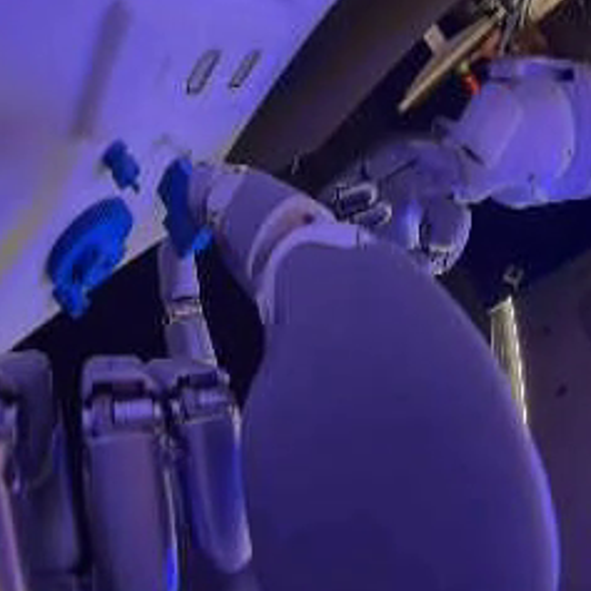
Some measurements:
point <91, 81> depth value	9.8 cm
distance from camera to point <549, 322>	213.6 cm
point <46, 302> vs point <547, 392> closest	point <46, 302>
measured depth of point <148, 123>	15.4 cm
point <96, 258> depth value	17.6 cm
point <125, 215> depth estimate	18.7 cm
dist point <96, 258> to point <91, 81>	10.1 cm
